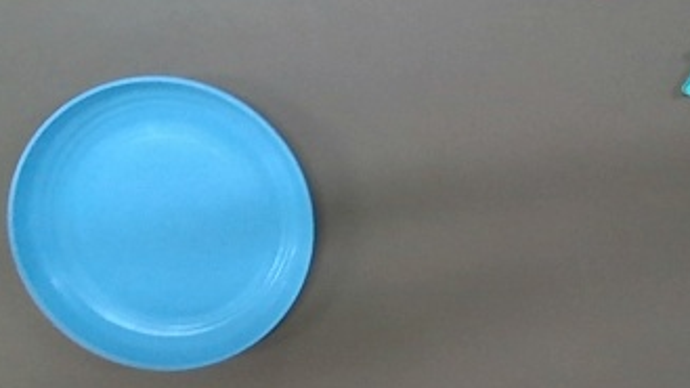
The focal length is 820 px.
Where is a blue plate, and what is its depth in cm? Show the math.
Position in the image: (160, 206)
Edge pixels: (9, 223), (313, 223)
Size in the image = 313 - 9 = 304 px
Real size ≈ 19.7 cm
Distance = focal length * real size / size in the image = 820 * 19.7 / 304 = 53.1 cm
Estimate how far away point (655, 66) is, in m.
0.55
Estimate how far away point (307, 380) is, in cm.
58.8
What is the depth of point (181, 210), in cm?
54.6
